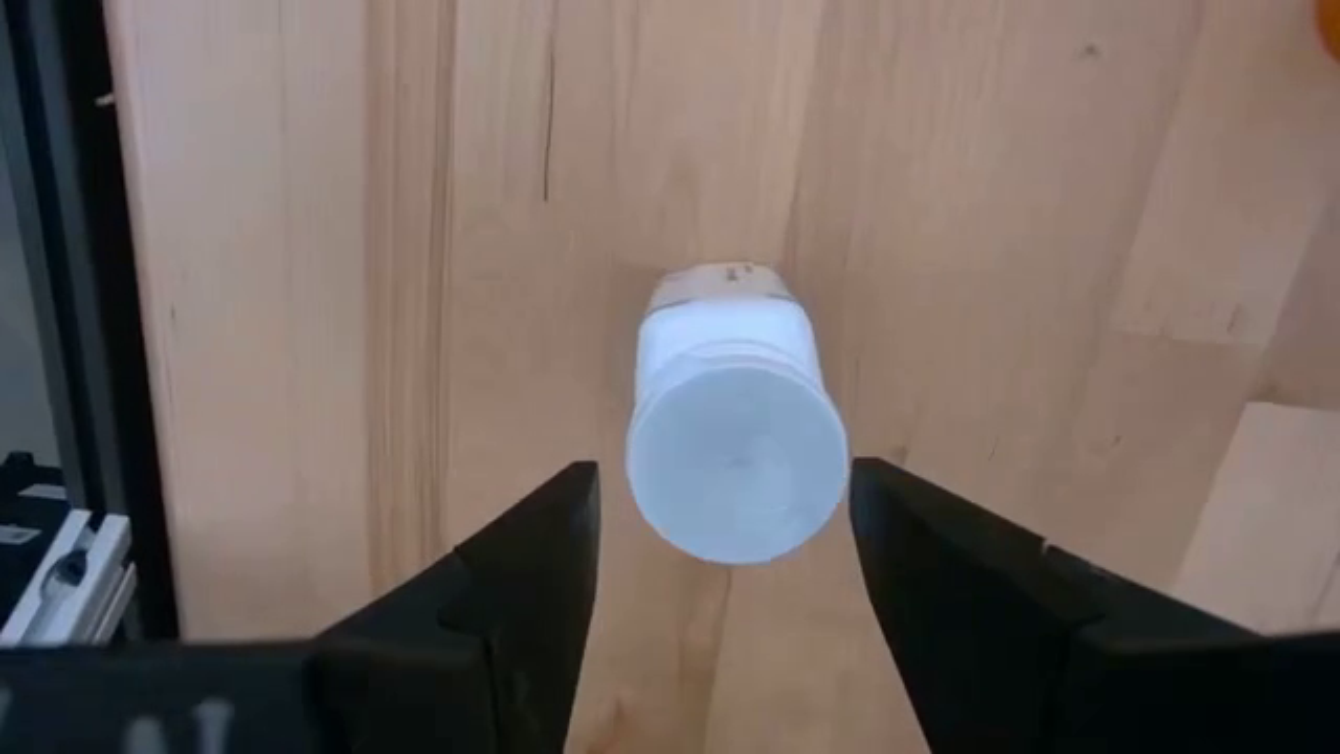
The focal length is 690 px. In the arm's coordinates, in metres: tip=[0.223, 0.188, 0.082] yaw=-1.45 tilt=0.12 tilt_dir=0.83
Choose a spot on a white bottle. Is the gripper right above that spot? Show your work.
White bottle: at (733, 428)
Going straight down, the gripper lands at: (732, 474)
Offset right in the image ≈ 0.000 m
Offset up in the image ≈ 0.008 m
Image right, in the arm's axes = (cos(yaw), sin(yaw)) = (cos(-1.45), sin(-1.45)) = (0.121, -0.993)
Image up, in the arm's axes = (-sin(yaw), cos(yaw)) = (0.993, 0.121)
Move = offset right × image right + offset up × image up = 0.000 × (0.121, -0.993) + 0.008 × (0.993, 0.121) = (0.008, 0.001) m
Goal = tip + move = (0.223, 0.188) + (0.008, 0.001) = (0.231, 0.189) m
Distance to move = √(0.008² + 0.001²) = 0.008 m
Lined up (within 0.02 m)? 0.008 < 0.02, so yes
